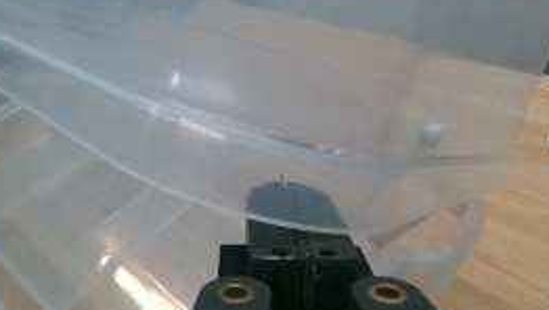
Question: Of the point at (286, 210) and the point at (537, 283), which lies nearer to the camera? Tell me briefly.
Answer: The closer one is the point at (286, 210).

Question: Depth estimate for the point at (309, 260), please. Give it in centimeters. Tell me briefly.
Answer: Close to 8.4 cm.

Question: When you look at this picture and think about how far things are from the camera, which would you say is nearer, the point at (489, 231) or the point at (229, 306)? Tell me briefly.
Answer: I'd say the point at (229, 306).

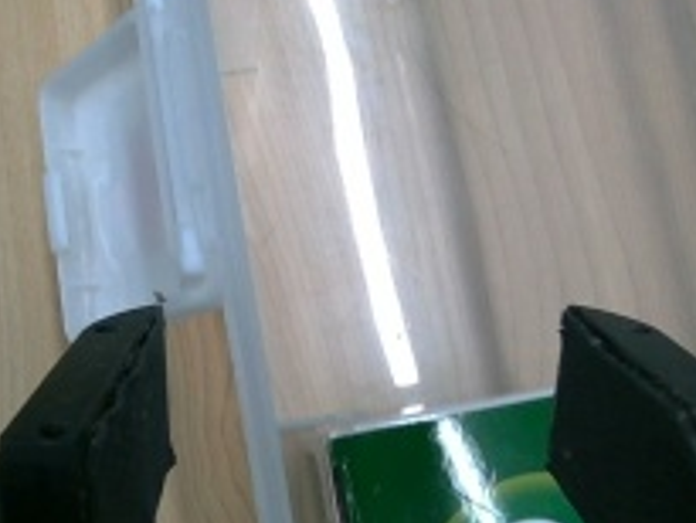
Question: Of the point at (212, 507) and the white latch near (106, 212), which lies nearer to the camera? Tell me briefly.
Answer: The closer one is the white latch near (106, 212).

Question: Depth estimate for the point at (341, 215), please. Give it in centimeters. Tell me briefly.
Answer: Close to 24.4 cm.

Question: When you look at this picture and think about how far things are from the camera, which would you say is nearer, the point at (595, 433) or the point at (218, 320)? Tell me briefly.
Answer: I'd say the point at (595, 433).

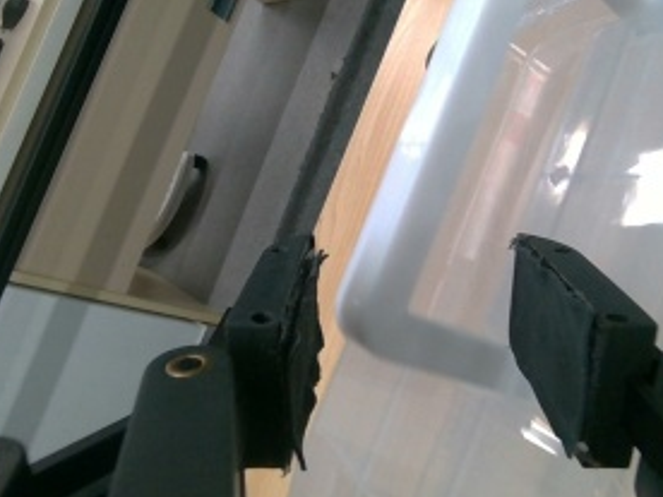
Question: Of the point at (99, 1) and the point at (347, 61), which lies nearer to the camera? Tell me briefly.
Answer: The closer one is the point at (99, 1).

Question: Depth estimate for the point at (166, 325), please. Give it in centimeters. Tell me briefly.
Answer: Close to 147.6 cm.

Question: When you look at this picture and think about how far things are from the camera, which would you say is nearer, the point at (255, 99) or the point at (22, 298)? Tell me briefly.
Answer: I'd say the point at (22, 298).

